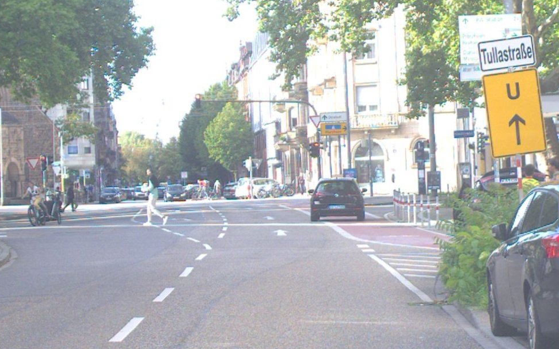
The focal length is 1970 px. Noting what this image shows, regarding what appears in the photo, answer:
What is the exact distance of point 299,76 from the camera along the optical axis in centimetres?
6952

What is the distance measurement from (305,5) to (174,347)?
5348 centimetres

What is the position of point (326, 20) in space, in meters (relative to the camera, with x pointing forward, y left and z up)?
(65.84, -1.55, 5.10)

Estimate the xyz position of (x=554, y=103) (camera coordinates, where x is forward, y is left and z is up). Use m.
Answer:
(20.83, -2.91, 0.74)

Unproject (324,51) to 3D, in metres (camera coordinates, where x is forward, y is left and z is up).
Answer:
(68.19, -1.56, 4.23)

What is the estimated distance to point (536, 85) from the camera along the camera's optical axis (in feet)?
68.3

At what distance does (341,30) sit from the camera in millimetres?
65621

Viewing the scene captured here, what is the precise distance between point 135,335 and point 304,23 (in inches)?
1968

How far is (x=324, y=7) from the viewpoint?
68.2 m

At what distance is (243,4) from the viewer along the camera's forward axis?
67.0 metres

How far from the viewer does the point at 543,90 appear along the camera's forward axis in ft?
68.3

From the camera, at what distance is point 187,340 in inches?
735

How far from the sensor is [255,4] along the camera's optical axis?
67157 millimetres

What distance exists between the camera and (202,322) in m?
20.9
